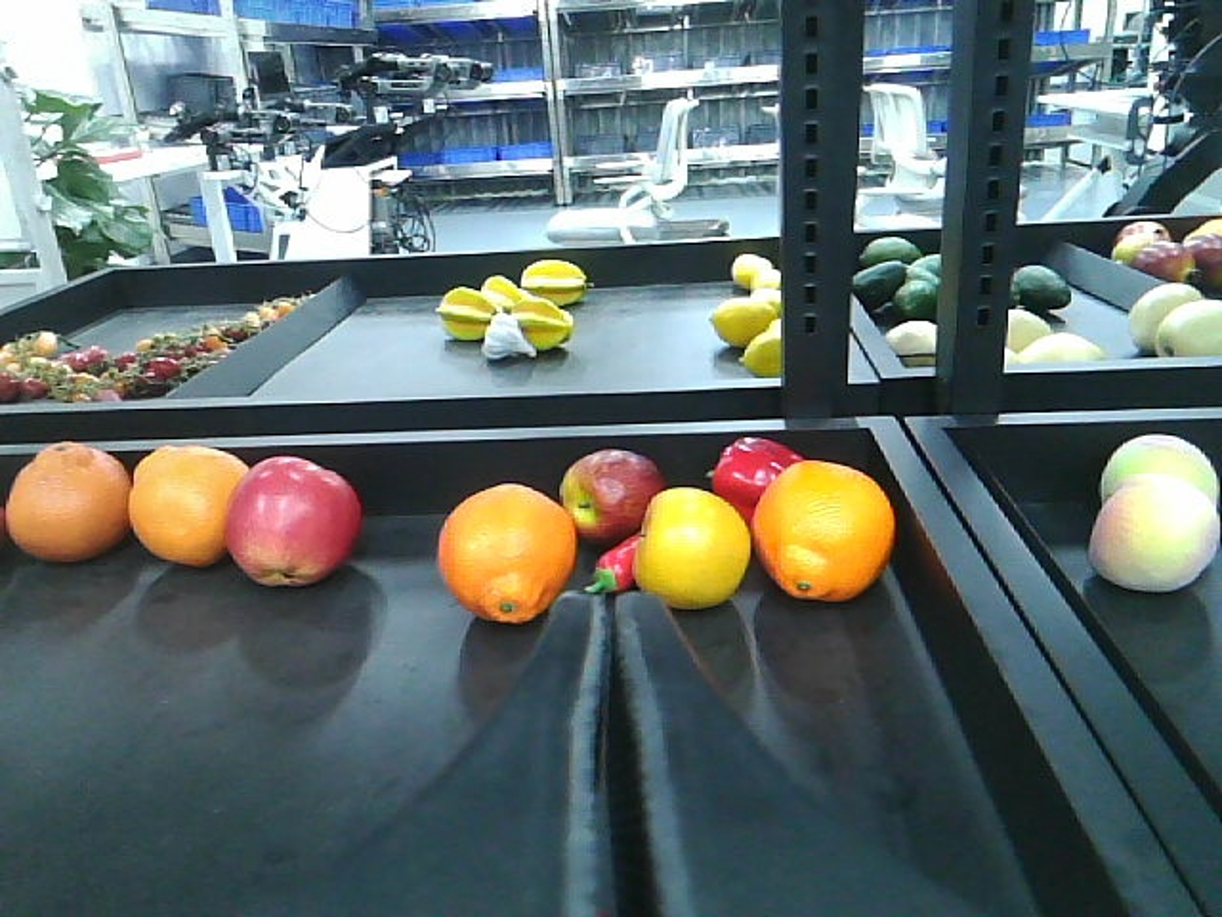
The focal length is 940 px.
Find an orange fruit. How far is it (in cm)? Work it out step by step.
Location: (506, 545)
Edge pixels: (459, 600), (556, 503)
Size in pixels = √((556 - 459)² + (600 - 503)²) = 137 px
True size ≈ 9.2 cm
Depth = focal length × true size / size in pixels = 940 × 9.2 / 137 = 63.1 cm
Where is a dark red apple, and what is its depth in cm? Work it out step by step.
Location: (294, 514)
Edge pixels: (270, 585), (314, 462)
Size in pixels = √((314 - 270)² + (585 - 462)²) = 131 px
True size ≈ 9.4 cm
Depth = focal length × true size / size in pixels = 940 × 9.4 / 131 = 67.5 cm
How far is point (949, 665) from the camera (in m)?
0.543
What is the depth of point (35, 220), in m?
1.486
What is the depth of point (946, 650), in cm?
55.2
